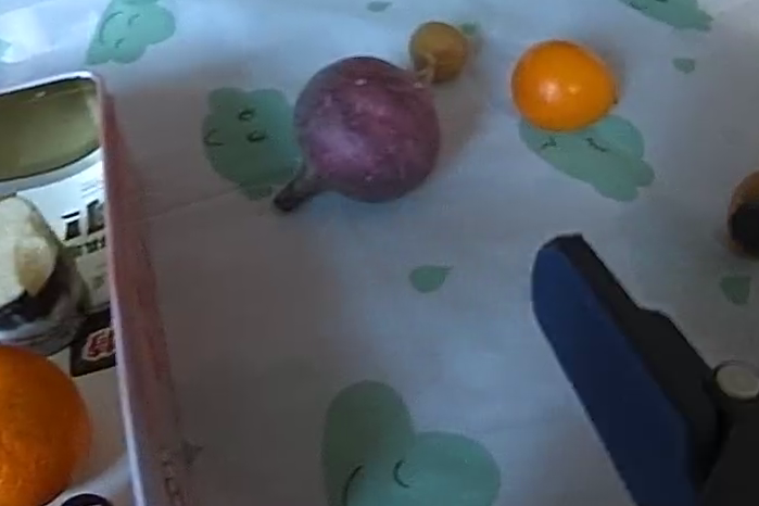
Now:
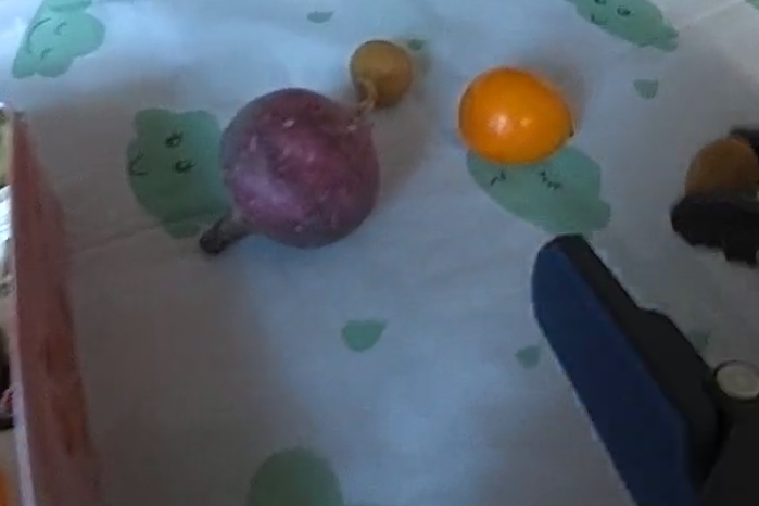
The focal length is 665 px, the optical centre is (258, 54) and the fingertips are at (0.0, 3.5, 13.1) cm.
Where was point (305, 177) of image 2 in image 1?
[376, 130]
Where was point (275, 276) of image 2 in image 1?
[345, 229]
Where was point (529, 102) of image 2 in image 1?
[576, 71]
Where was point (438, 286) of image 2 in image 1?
[497, 236]
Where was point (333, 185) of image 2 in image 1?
[401, 137]
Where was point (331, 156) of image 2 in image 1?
[399, 112]
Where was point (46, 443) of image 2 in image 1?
[141, 376]
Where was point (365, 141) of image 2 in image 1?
[428, 106]
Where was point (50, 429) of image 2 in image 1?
[144, 364]
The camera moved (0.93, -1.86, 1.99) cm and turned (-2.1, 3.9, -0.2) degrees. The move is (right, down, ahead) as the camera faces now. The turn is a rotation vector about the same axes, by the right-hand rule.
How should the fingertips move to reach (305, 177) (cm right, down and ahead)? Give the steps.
Match in image 1: (376, 130)
Lens distortion: small
Without the rotation = (376, 130) rotated by (2.1, -3.9, 0.2) degrees = (329, 105)
Disparity in y = 105 − 177 = -72 px
Pixels from centre = 105 − 54 = 51 px
Depth = (focal length × move down − pixels from centre × move ahead) ÷ disparity = (665 × (-1.86) − 51 × 1.99) ÷ (-72) = (-1236.9 − 101.49) ÷ (-72) = -1338.39 ÷ (-72) = 18.6 cm
Right of the camera = (x − centre x) × depth ÷ focal length = (305 − 258) × 18.6 ÷ 665 = 1.3 cm
Down from the camera = (y − centre y) × depth ÷ focal length = (177 − 54) × 18.6 ÷ 665 = 3.4 cm
Offset = (right, down, depth) − fingertips = (1.3, 3.4, 18.6) − (0.0, 3.5, 13.1) = (1.3, -0.1, 5.5) cm
Between the fingers? no
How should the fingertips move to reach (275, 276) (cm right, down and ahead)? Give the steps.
Match in image 1: (345, 229)
Lens distortion: small
Without the rotation = (345, 229) rotated by (2.1, -3.9, 0.2) degrees = (298, 202)
Disparity in y = 202 − 276 = -74 px
Pixels from centre = 202 − 54 = 148 px
Depth = (focal length × move down − pixels from centre × move ahead) ÷ disparity = (665 × (-1.86) − 148 × 1.99) ÷ (-74) = (-1236.9 − 294.52) ÷ (-74) = -1531.42 ÷ (-74) = 20.7 cm
Right of the camera ≈ 0.5 cm
Down from the camera ≈ 7.2 cm
Offset = (right, down, depth) − fingertips = (0.5, 7.2, 20.7) − (0.0, 3.5, 13.1) = (0.5, 3.7, 7.6) cm
Between the fingers? no
